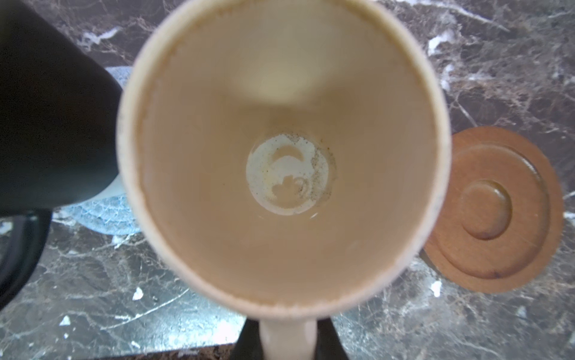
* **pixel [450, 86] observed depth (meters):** 0.154
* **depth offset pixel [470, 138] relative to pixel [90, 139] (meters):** 0.059
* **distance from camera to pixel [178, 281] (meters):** 0.144
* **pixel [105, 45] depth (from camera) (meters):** 0.147
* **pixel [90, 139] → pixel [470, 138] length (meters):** 0.220
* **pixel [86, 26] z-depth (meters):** 0.147
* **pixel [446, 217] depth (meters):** 0.143
